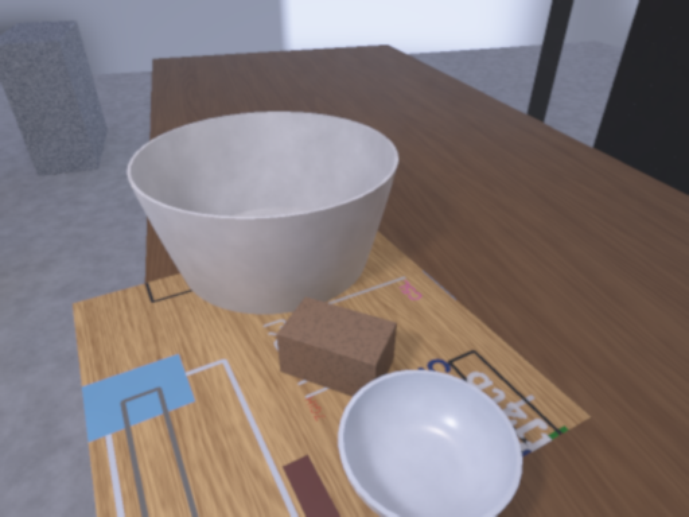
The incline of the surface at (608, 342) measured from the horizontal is 0°.
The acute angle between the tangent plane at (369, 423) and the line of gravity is 42°.
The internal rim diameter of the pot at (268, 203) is 245 millimetres.
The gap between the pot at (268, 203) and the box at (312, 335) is 22 millimetres.
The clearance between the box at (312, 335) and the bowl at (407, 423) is 5 millimetres.
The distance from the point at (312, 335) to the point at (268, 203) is 280 millimetres.
